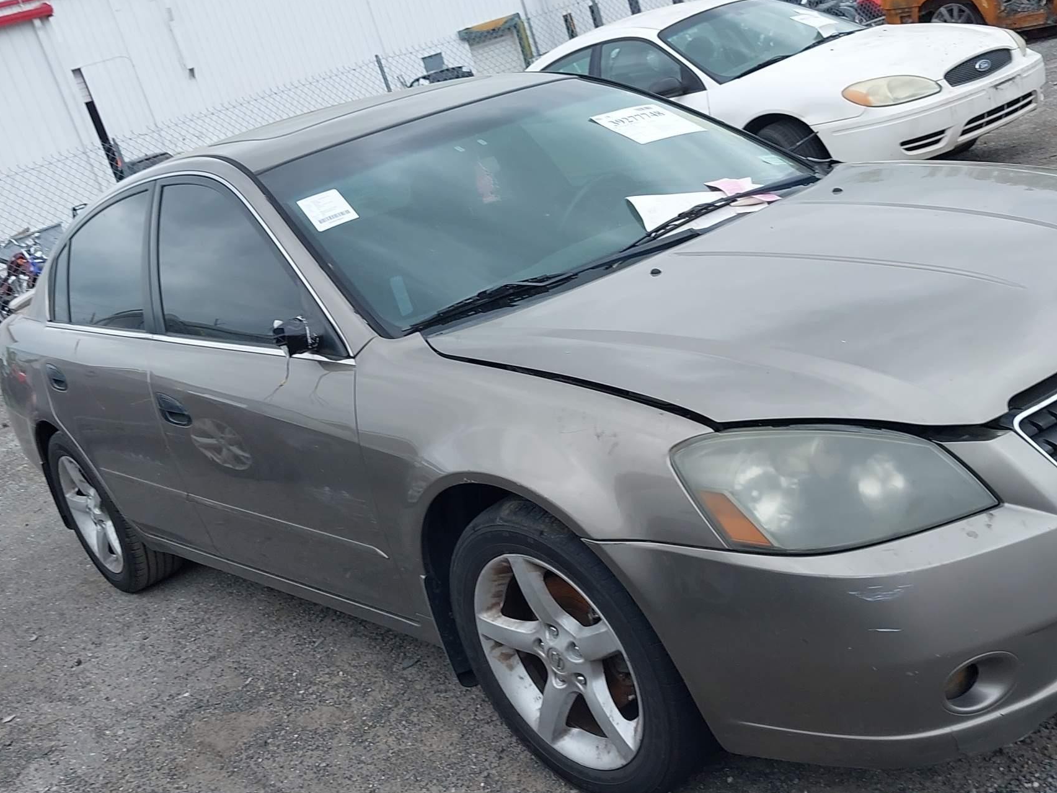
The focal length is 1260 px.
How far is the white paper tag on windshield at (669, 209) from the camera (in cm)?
360.4
